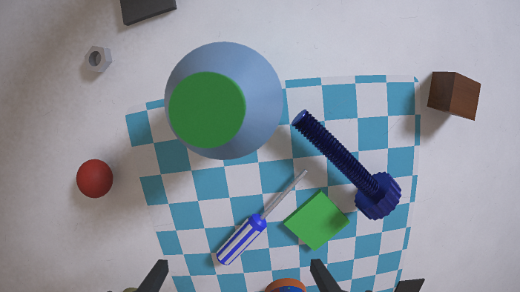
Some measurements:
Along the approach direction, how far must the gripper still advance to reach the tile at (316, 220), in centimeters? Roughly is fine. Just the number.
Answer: 11
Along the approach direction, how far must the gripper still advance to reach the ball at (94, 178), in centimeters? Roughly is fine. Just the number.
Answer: 8
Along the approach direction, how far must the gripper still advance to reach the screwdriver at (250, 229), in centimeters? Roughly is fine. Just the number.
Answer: 10
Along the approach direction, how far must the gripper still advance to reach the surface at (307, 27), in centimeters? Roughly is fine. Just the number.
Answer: 8
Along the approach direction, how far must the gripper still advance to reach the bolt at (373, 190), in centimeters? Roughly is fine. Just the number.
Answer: 7
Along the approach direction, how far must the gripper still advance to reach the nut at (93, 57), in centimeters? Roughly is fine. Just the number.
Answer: 9
